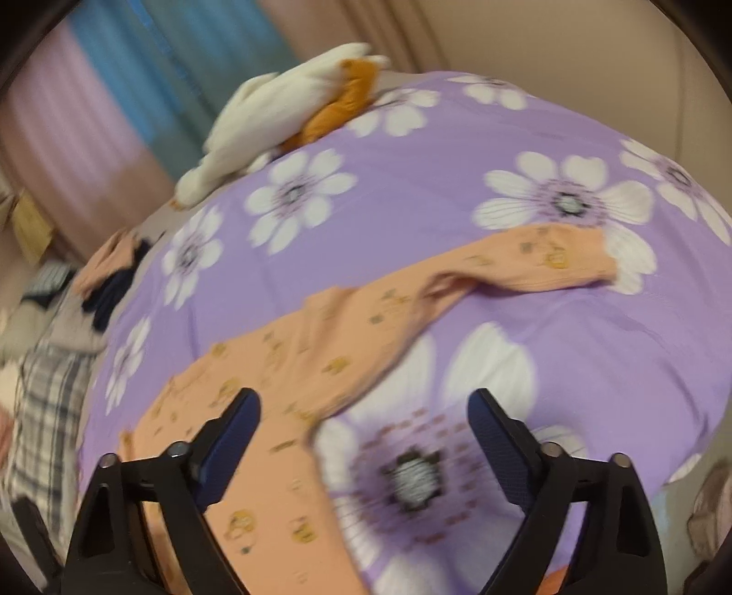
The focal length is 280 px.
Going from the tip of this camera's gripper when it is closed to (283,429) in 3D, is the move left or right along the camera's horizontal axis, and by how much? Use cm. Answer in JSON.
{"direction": "left", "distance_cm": 7.5}

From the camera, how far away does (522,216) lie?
0.27 meters

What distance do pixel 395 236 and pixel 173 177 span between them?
1.40 meters

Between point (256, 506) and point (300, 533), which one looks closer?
point (300, 533)

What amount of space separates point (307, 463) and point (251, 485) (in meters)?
0.07

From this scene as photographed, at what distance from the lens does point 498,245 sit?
9.69 inches

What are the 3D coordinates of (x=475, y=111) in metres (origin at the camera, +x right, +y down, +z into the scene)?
(0.231, -0.425, 0.448)

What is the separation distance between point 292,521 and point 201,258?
553 mm

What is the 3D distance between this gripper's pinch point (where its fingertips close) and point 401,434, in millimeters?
91

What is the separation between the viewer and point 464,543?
13.2cm

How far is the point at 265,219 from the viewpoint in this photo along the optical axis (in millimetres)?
511

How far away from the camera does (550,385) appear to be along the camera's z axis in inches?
6.63

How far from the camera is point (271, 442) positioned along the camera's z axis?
231 mm

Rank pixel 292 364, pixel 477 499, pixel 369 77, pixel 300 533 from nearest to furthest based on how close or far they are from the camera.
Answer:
pixel 477 499
pixel 300 533
pixel 292 364
pixel 369 77

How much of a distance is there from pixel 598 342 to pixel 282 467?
28.1 centimetres

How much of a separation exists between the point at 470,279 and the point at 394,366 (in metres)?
0.10

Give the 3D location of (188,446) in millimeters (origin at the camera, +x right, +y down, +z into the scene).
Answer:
(-54, 40, 67)

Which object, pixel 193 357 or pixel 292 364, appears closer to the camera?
pixel 292 364

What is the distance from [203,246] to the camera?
55.4cm

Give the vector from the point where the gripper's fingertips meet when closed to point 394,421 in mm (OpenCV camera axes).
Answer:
(21, 46, 78)

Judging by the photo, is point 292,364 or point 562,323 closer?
point 562,323

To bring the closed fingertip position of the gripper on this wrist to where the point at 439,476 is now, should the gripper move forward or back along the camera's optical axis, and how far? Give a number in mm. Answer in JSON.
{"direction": "forward", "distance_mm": 38}

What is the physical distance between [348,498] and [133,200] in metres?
1.66

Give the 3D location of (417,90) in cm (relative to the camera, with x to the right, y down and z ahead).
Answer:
(12.3, -53.2, 50.7)

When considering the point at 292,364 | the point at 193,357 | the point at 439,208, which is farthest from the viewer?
the point at 193,357

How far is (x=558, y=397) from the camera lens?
161mm

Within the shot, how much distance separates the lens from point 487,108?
1.460 feet
